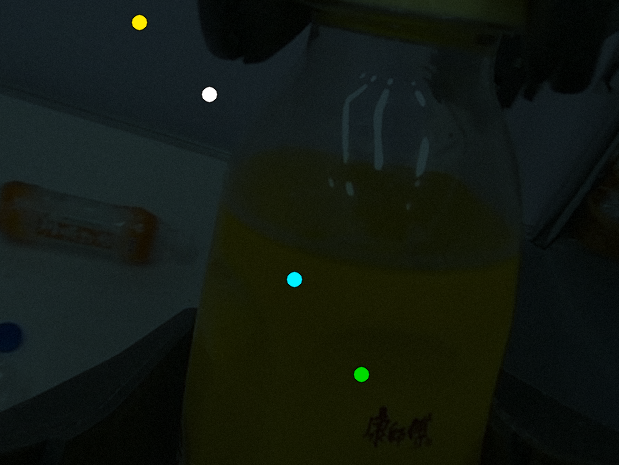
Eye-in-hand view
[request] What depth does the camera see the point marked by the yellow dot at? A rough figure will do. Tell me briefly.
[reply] 87 cm.
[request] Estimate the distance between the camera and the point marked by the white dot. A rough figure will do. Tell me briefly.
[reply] I'd say 92 cm.
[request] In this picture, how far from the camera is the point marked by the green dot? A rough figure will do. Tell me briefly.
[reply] Roughly 8 cm.
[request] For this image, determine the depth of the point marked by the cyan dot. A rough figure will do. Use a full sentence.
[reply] The camera is 8 cm from the point marked by the cyan dot.
